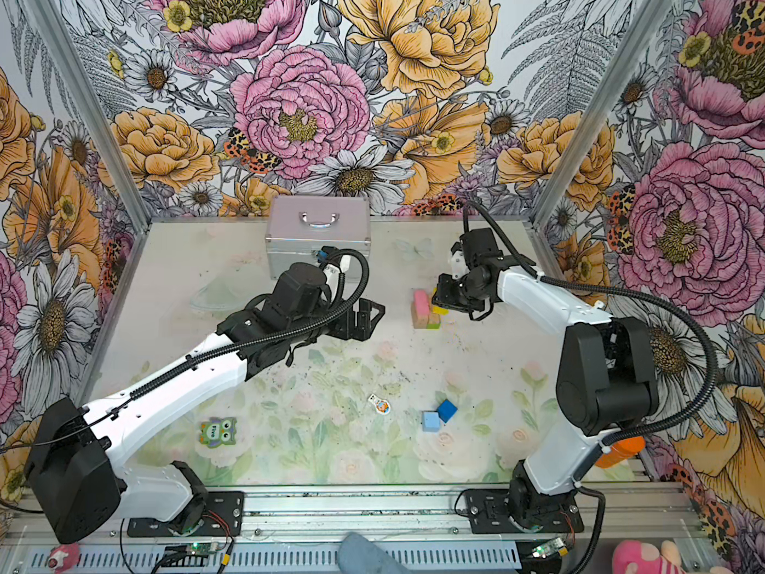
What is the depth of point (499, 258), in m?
0.707
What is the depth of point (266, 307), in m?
0.595
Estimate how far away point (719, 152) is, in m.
0.710
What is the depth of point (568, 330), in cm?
50.8
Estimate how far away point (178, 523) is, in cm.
65.3
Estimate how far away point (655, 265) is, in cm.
84.8
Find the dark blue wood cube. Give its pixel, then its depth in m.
(446, 410), 0.861 m
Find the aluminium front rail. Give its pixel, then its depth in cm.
(281, 531), 74.7 cm
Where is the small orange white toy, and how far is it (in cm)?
(383, 406), 86.9 cm
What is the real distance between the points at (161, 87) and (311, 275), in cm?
66.5
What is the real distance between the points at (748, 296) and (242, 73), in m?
1.026
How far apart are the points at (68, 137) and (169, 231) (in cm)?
38.0
